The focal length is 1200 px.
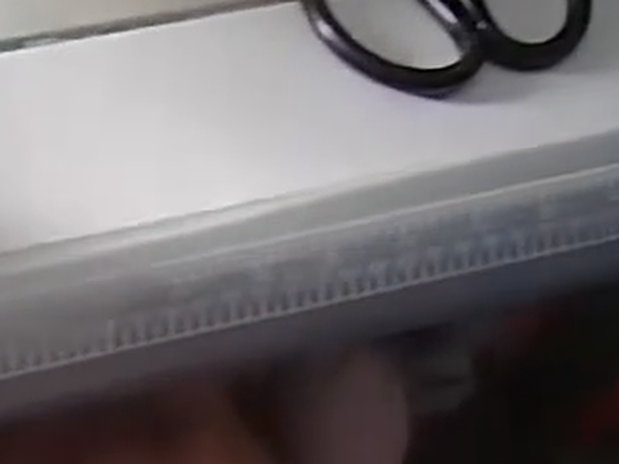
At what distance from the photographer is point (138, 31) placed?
1.362 ft

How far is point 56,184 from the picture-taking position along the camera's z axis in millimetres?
370

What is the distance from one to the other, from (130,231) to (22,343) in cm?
4.7

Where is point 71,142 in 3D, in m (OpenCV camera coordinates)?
(-0.076, -0.029, 0.380)

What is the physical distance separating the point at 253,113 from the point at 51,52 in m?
0.072

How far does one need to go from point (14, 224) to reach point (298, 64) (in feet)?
0.388

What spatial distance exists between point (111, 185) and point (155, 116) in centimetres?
3.3

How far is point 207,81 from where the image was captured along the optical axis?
409 mm

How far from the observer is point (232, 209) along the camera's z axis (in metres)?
0.383

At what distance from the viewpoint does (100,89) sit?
15.45 inches

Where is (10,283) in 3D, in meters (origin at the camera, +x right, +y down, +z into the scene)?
(-0.090, 0.016, 0.359)

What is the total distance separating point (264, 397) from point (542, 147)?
196 mm

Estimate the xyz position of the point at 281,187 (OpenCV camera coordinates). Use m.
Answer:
(-0.009, -0.015, 0.392)

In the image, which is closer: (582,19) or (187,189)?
(187,189)

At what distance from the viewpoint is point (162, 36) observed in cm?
41.6

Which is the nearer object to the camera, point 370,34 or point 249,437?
point 370,34

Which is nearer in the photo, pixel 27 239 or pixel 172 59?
pixel 27 239

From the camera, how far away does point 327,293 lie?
1.280ft

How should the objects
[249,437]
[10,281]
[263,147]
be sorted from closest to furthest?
[10,281], [263,147], [249,437]

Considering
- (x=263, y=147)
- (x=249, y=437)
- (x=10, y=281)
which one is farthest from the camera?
(x=249, y=437)

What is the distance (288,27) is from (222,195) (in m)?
0.076

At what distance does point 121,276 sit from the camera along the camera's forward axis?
0.369m

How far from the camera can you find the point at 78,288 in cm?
36.5
